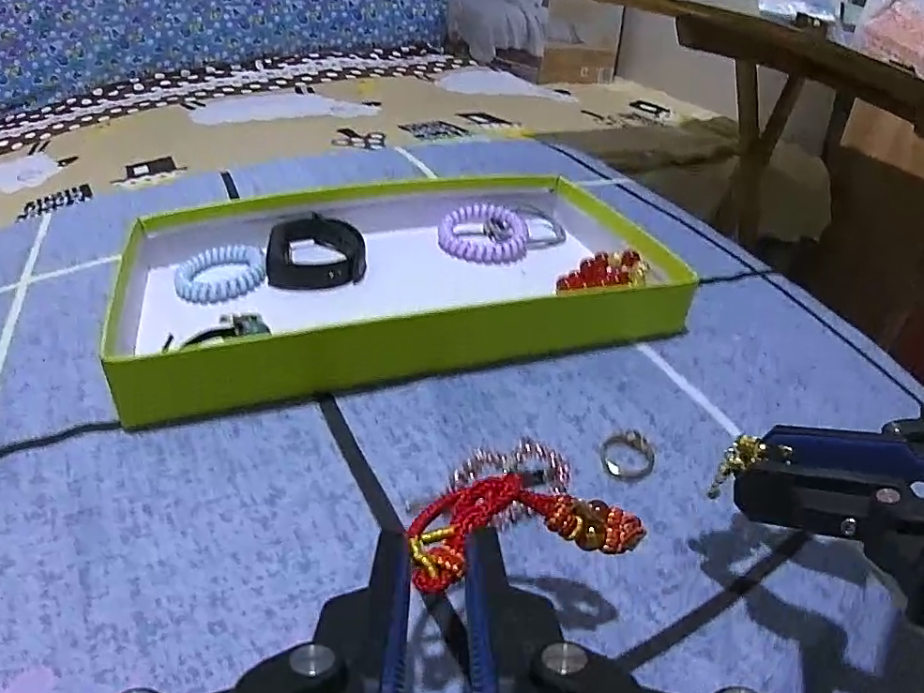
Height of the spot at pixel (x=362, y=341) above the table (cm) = 2.4
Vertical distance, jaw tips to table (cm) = 4.1
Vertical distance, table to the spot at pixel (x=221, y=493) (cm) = 0.0
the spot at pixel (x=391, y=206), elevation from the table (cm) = 1.7
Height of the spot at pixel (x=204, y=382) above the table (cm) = 1.7
